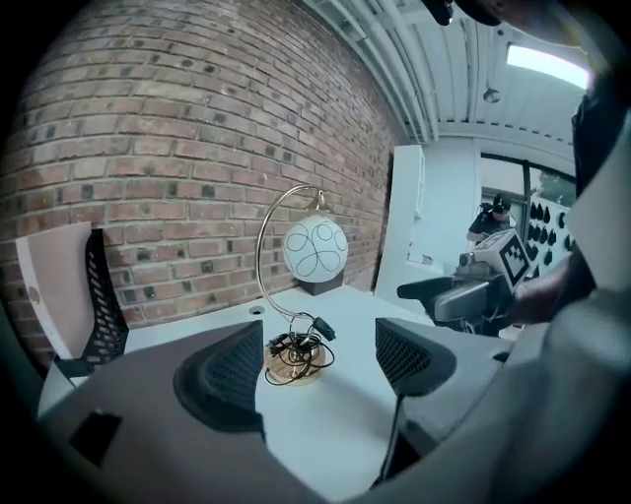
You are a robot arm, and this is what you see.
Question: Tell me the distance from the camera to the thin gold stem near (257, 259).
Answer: about 8.0 inches

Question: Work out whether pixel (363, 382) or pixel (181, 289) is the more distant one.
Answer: pixel (181, 289)

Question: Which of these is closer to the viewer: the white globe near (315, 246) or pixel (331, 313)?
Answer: the white globe near (315, 246)

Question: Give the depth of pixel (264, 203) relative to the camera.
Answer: about 20.4 inches

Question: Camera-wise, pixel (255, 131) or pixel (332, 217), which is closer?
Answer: pixel (255, 131)

